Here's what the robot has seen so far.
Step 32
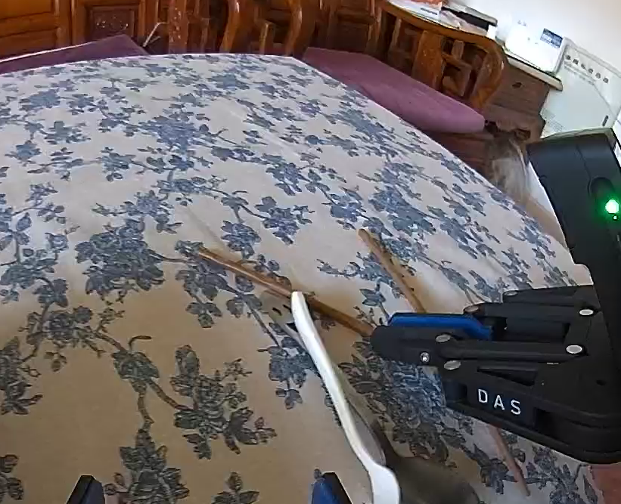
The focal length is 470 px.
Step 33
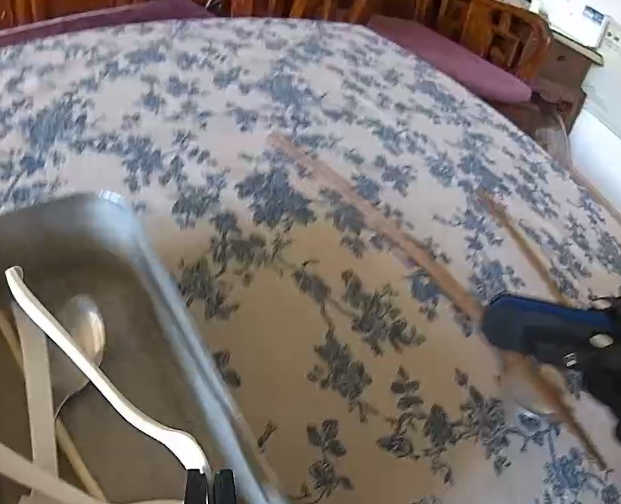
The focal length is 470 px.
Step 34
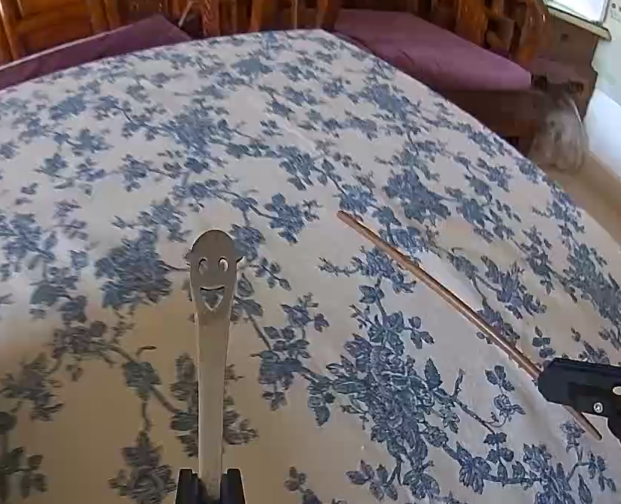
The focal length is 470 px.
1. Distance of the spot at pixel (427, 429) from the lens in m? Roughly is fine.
about 0.23 metres
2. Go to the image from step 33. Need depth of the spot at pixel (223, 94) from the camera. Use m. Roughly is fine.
about 0.44 metres
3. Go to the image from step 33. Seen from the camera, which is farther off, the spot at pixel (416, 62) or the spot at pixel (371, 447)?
the spot at pixel (416, 62)
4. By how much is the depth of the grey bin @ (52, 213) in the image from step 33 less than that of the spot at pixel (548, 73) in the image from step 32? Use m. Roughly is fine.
1.37 metres
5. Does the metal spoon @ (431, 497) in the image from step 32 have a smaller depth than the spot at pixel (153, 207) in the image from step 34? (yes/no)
yes
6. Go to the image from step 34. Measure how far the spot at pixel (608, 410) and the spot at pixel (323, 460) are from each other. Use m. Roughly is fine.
about 0.14 metres
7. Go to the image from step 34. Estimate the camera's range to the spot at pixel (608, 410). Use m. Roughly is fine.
about 0.18 metres
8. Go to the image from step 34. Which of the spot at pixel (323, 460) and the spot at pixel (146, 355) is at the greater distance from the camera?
the spot at pixel (146, 355)
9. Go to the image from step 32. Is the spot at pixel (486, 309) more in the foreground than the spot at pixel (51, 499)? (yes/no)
no
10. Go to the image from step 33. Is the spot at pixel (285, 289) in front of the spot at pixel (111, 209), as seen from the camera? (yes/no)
no
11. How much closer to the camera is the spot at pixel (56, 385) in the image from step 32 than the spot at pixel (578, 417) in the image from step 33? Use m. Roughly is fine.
0.07 metres
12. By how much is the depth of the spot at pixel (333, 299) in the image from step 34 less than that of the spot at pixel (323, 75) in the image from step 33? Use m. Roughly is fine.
0.25 metres
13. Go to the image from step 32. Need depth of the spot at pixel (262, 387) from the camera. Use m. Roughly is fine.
about 0.21 metres
